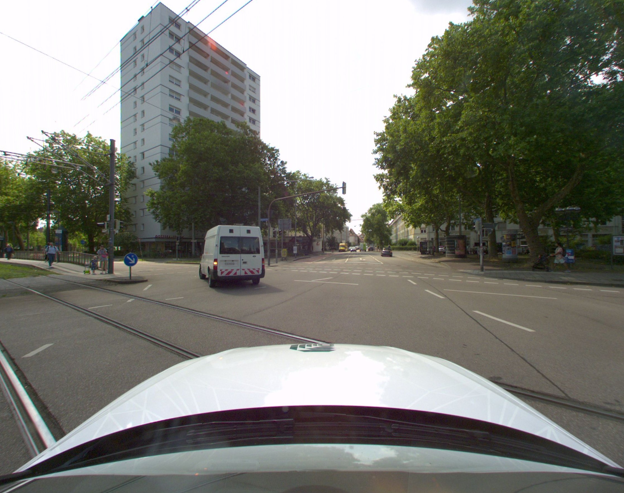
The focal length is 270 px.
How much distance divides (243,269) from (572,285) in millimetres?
12734

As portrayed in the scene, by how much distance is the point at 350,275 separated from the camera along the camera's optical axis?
1367cm

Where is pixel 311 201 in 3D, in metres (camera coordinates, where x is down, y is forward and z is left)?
(-9.71, 59.10, 0.10)

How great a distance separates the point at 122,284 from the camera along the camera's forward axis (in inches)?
453

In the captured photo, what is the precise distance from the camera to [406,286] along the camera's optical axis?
10.0 m

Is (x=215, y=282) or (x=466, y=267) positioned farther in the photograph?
(x=466, y=267)

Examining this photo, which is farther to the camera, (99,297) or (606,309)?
(99,297)

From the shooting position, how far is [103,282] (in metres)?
12.1

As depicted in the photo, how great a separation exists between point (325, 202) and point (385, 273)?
4283cm

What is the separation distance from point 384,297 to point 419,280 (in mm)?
4409

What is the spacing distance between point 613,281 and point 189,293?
660 inches

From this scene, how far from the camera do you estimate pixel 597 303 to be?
6996 mm

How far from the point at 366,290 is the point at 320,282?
259 cm

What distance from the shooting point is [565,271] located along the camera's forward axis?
1467 cm

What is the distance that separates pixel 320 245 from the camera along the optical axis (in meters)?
79.9

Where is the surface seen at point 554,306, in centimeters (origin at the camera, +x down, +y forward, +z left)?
(144, 664, -585)

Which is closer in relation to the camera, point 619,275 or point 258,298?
point 258,298

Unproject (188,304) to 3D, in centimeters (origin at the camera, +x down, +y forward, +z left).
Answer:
(154, 719, 330)

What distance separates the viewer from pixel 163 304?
24.2ft

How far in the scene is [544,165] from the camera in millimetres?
27814

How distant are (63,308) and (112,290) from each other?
299cm

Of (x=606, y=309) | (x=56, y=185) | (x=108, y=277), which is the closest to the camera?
(x=606, y=309)

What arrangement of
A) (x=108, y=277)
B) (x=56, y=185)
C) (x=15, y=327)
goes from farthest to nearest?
(x=56, y=185) → (x=108, y=277) → (x=15, y=327)
